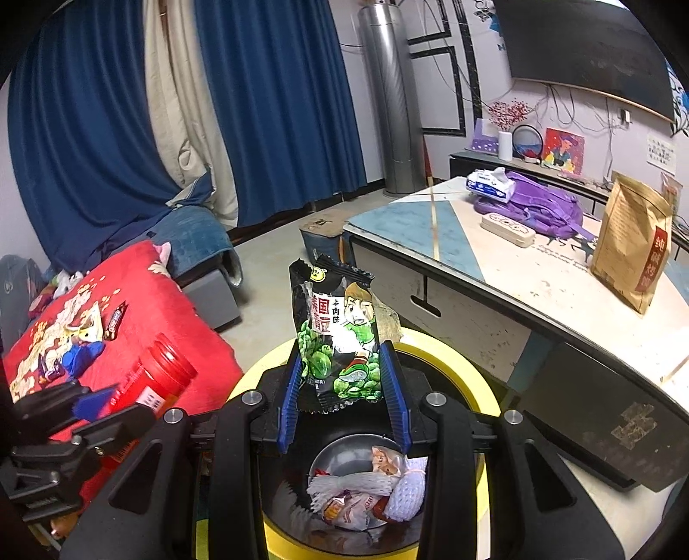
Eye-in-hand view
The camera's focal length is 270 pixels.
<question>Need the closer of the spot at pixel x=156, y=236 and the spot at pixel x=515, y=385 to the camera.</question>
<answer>spot at pixel x=515, y=385</answer>
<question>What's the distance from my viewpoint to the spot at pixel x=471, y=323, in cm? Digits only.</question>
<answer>55.3</answer>
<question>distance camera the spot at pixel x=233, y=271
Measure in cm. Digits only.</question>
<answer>110.0</answer>
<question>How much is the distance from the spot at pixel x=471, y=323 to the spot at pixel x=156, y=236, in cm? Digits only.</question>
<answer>131.5</answer>
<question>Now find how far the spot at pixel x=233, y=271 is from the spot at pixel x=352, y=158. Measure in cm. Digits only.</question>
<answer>150.4</answer>
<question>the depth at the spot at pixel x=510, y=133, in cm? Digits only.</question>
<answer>124.4</answer>
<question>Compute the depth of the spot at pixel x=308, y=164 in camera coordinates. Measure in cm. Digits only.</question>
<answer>191.9</answer>
